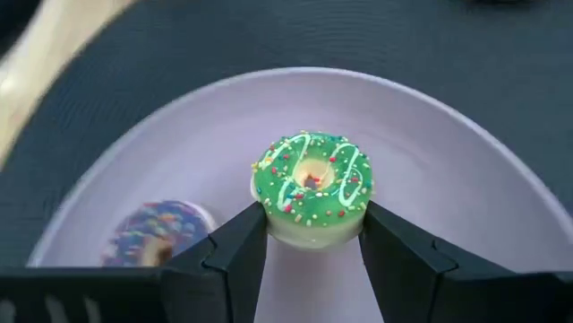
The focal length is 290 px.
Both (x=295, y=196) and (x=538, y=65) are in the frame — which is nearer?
(x=295, y=196)

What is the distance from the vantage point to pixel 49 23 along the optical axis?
0.757ft

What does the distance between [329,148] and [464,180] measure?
0.056 m

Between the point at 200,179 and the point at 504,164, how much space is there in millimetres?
123

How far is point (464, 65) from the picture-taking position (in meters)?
0.154

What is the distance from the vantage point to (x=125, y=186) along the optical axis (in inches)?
5.20

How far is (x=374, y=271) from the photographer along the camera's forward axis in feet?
0.293

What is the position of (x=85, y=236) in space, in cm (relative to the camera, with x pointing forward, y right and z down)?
(12.2, -8.6, 3.0)

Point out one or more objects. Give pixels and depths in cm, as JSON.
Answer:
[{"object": "lavender plate", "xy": [466, 192], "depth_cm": 11.1}, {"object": "green donut", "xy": [312, 187], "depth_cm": 9.8}]

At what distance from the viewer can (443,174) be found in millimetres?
115

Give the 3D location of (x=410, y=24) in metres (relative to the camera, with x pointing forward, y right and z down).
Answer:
(0.172, 0.073, -0.083)

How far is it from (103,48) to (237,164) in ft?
0.493

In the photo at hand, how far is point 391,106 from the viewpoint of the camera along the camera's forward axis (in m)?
0.124

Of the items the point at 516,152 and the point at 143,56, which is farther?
the point at 143,56

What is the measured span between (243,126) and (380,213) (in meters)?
0.075

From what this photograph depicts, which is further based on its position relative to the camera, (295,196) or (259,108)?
(259,108)

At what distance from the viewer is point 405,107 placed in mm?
123

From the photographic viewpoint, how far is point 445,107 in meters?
0.117
